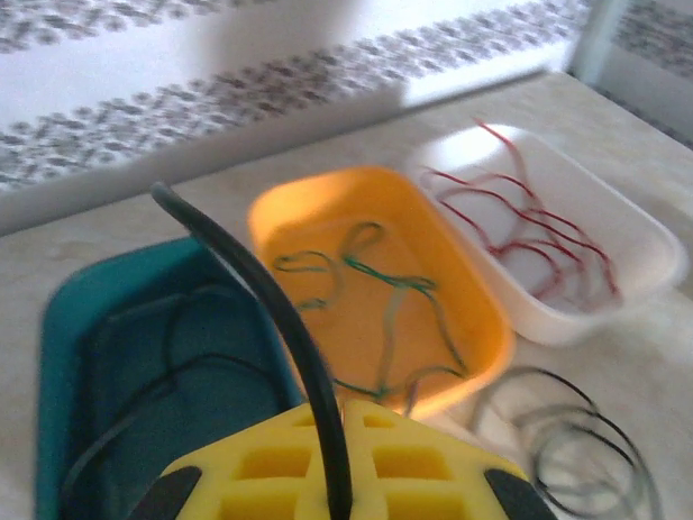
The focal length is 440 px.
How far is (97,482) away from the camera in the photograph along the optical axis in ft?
1.007

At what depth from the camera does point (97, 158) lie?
0.488 metres

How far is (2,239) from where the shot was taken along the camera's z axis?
46.9 cm

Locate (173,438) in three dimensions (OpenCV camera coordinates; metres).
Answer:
(-0.133, 0.137, 0.335)

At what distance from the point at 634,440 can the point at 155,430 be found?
369 millimetres

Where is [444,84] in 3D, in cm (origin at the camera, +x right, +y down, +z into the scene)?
(14.3, -25.6, 64.7)

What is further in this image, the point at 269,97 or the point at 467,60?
the point at 467,60

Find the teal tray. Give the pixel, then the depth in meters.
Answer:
(57, 359), 0.322 meters

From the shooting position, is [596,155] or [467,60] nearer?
[596,155]

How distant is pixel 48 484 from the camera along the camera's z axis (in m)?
0.262

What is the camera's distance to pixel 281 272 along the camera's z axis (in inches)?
17.15

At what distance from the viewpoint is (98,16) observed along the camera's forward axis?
1.309ft

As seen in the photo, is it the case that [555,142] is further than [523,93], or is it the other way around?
[523,93]

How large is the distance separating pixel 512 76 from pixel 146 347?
65.1 centimetres

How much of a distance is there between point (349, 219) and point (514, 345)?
20.6cm

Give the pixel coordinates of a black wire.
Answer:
[269,294]

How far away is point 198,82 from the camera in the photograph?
483 millimetres

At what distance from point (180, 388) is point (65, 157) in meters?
0.296

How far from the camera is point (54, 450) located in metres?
0.277
